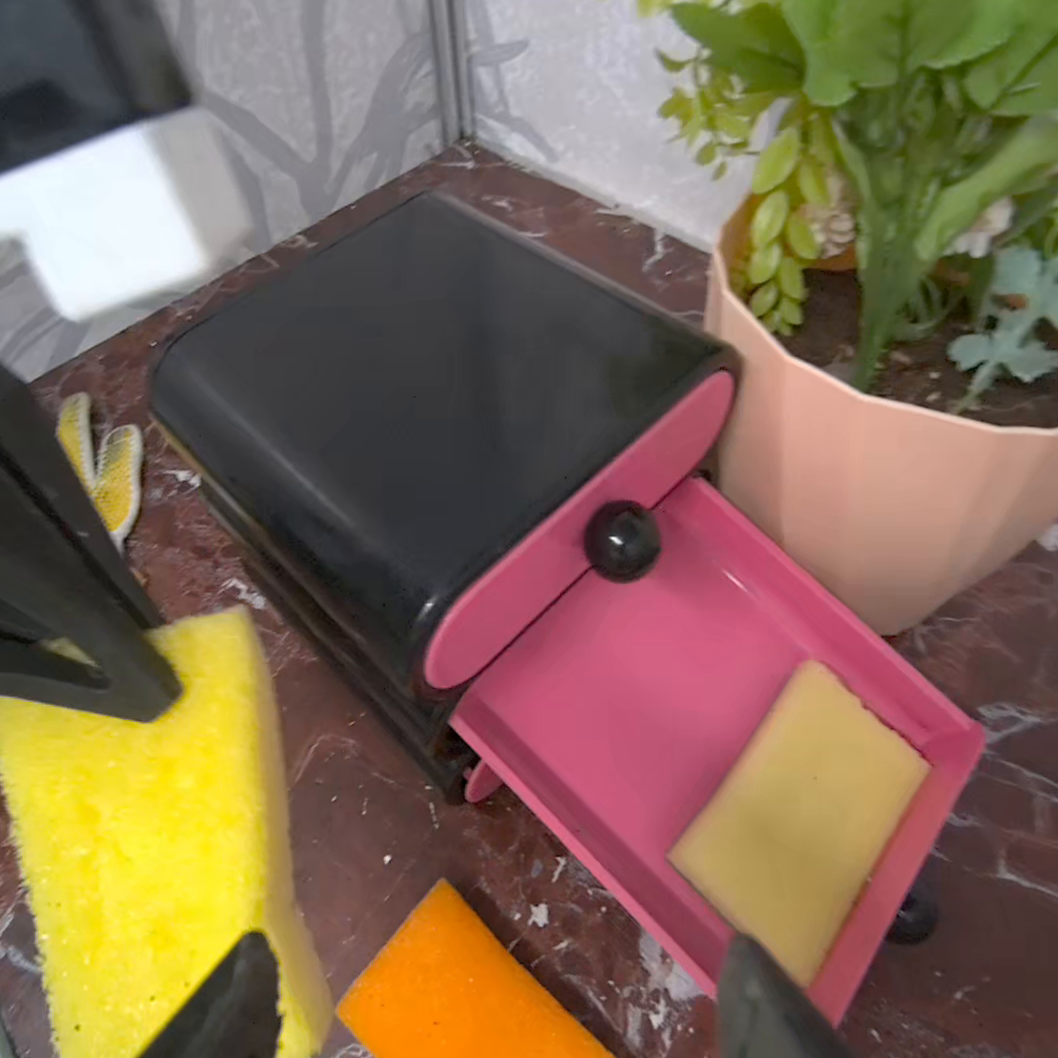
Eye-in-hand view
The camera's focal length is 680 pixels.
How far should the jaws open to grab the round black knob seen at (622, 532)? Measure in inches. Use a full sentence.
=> The physical width of the round black knob seen at (622, 532) comes out to 1.1 in.
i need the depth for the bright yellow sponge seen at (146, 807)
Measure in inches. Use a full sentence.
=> The photo places the bright yellow sponge seen at (146, 807) at a depth of 6.6 in.
